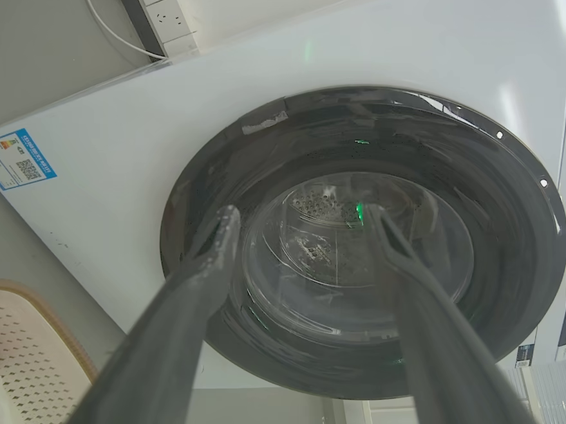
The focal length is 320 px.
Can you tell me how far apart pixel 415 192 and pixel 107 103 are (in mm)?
371

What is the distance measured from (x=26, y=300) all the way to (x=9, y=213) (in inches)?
8.69

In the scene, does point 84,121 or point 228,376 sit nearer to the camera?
point 84,121

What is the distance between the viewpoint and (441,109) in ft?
0.901

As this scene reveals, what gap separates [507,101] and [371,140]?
135mm

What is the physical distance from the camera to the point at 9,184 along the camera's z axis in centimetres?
46.1

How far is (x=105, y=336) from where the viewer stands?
62.5cm

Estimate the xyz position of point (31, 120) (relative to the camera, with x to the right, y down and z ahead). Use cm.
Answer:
(-30.6, -11.1, 39.1)

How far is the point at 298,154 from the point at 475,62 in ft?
0.615

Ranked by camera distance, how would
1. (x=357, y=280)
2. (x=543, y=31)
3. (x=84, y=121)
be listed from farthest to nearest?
1. (x=357, y=280)
2. (x=84, y=121)
3. (x=543, y=31)

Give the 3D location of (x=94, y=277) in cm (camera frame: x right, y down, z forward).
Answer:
(-31.4, 10.9, 55.0)

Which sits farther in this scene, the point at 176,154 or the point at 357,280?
the point at 357,280

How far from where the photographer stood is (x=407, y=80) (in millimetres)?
283

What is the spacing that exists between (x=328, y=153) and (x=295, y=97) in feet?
0.227

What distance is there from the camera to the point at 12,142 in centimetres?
41.5

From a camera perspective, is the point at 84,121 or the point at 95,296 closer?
the point at 84,121

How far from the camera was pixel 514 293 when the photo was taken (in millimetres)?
377

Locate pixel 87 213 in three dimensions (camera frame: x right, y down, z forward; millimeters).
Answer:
(-275, 2, 463)

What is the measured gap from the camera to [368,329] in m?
0.507

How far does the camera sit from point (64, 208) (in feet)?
1.529

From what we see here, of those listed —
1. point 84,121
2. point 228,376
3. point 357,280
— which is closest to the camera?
point 84,121

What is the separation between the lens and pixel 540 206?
1.021 ft

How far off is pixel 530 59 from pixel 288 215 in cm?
32.3
